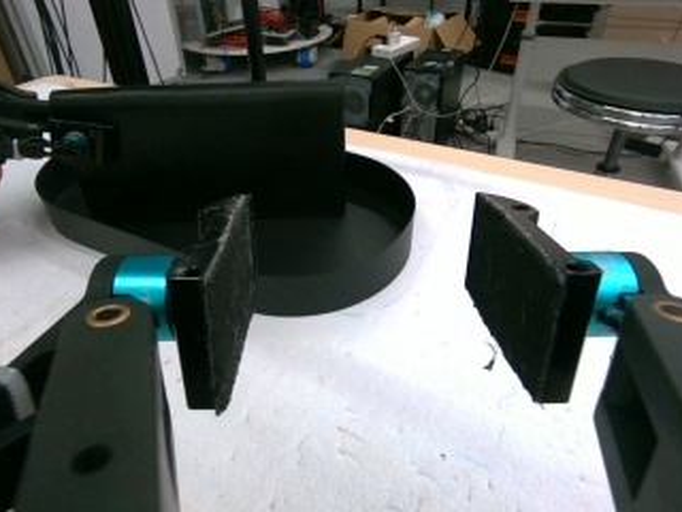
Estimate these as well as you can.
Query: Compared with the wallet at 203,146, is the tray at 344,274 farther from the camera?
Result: Nope.
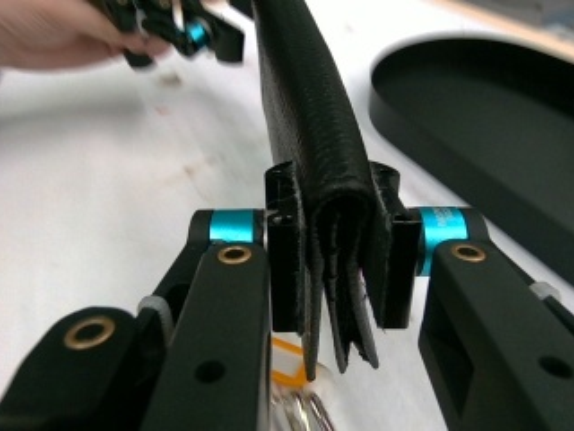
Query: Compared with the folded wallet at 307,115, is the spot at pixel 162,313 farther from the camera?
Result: Nope.
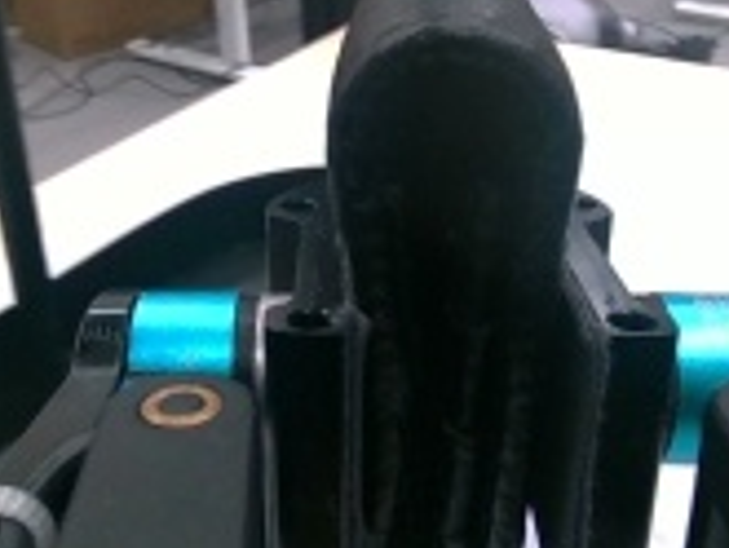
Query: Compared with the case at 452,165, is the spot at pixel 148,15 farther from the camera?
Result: Yep.
